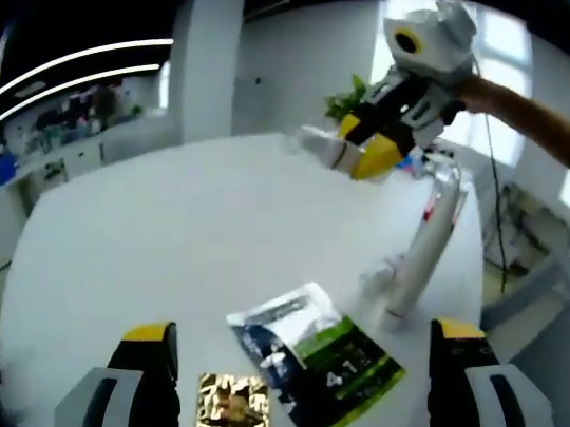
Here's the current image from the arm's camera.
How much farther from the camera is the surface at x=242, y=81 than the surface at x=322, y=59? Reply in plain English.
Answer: Roughly 72.5 cm.
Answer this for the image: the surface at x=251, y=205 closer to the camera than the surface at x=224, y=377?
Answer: No.
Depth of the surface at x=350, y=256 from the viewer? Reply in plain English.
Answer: 32.3 cm from the camera.
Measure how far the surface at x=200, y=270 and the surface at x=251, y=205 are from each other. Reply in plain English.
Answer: About 19.9 cm, straight-line.
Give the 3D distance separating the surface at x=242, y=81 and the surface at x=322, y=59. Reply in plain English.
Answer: About 128.1 cm apart.
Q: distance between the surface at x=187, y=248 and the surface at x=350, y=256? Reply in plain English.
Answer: About 24.7 cm.
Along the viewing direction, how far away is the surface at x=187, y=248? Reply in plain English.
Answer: Estimated at 31.3 cm.
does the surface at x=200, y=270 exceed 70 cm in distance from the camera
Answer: No.
